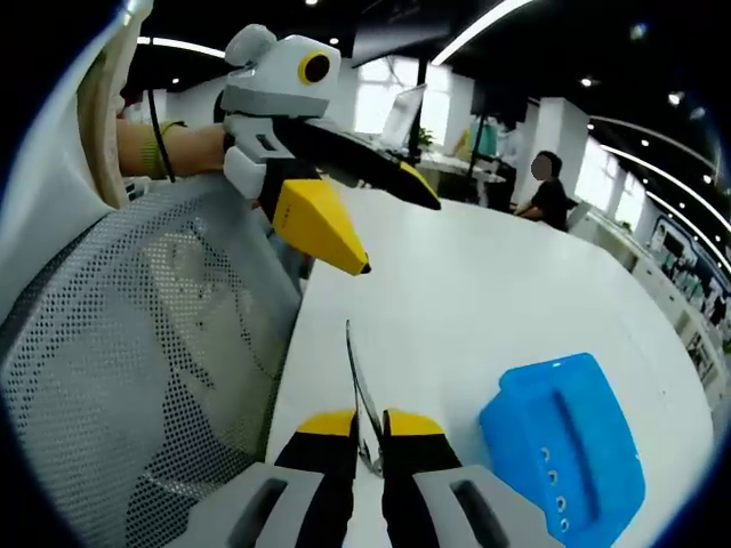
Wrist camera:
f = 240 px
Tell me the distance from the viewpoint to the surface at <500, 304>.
around 28.2 cm
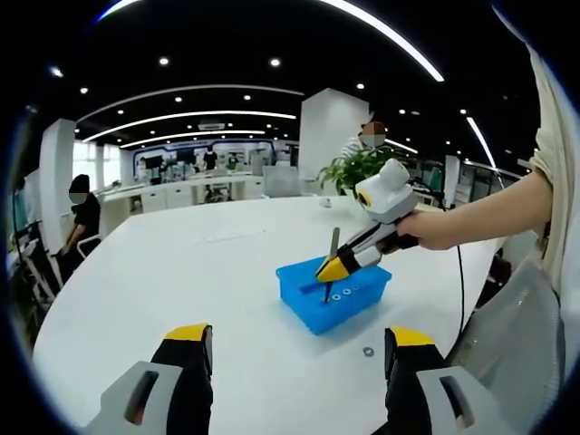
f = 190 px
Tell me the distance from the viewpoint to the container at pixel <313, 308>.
around 23.3 cm
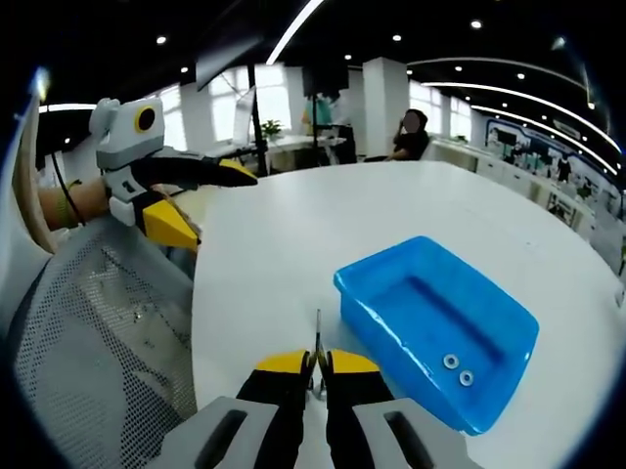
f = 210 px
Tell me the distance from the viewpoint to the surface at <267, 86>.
around 306.5 cm
